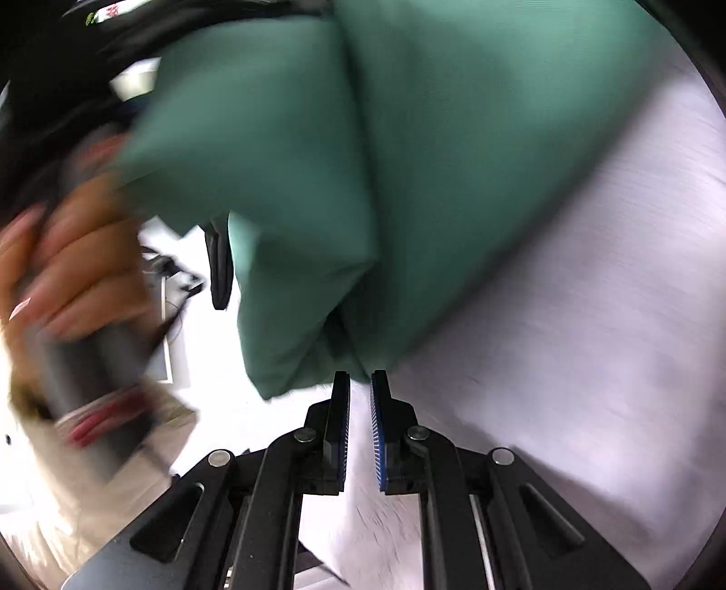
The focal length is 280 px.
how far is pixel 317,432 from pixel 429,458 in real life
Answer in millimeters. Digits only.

35

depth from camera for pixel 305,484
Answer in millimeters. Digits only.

64

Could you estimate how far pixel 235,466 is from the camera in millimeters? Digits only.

64

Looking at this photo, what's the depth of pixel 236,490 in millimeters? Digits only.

60

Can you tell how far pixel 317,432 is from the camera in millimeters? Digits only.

80

